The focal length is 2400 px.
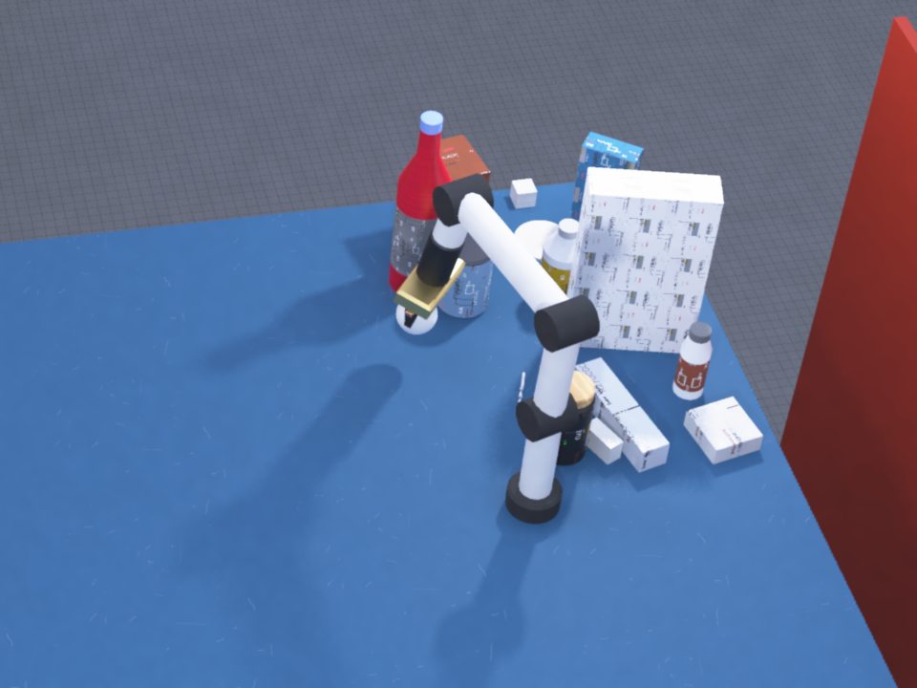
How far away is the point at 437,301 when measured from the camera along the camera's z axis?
3216mm

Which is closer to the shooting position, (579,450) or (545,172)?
(579,450)

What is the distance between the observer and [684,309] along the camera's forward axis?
10.972 feet

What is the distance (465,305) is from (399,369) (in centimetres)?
14.2

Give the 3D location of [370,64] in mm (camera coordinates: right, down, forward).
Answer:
(-194, -613, 5263)

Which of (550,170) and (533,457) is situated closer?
(533,457)

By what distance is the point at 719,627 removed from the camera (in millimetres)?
3049

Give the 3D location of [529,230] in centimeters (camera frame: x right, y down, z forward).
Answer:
(10.6, -16.8, 355.9)

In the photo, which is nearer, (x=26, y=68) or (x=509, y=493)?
(x=509, y=493)

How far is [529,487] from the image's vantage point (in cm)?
311.9

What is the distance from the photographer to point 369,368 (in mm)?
3327

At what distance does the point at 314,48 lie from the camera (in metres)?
5.29

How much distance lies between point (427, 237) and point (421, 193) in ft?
0.26

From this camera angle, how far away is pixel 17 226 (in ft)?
15.69

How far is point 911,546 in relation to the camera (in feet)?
12.36

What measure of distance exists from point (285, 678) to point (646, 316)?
778mm

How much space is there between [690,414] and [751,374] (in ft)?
4.64
